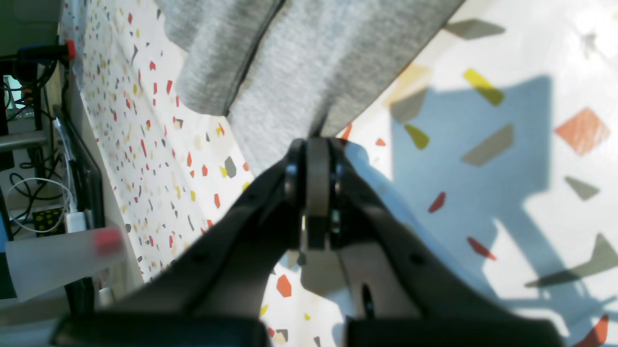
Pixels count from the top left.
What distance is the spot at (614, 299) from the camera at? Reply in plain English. 0.08 m or so.
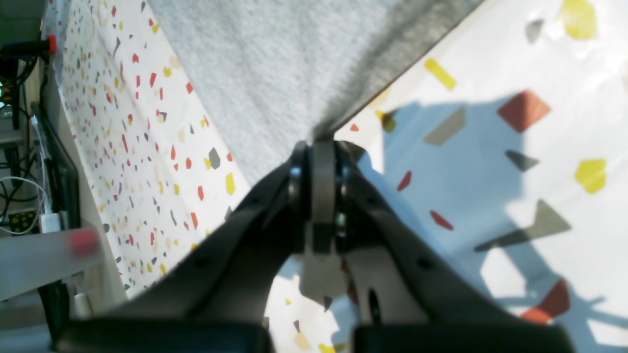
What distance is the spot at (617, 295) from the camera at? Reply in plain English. 0.09 m or so.
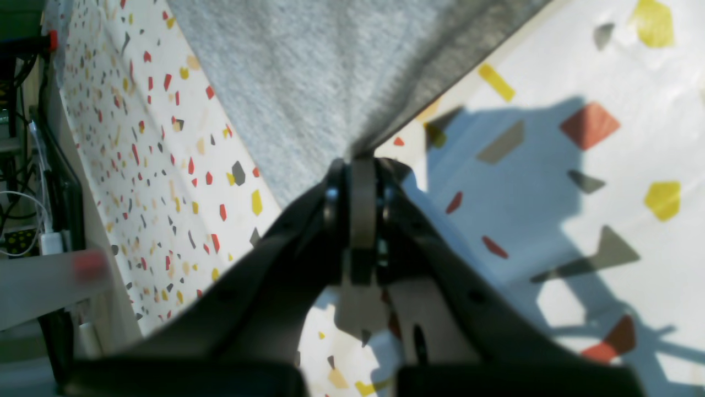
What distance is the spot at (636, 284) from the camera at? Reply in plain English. 0.10 m or so.
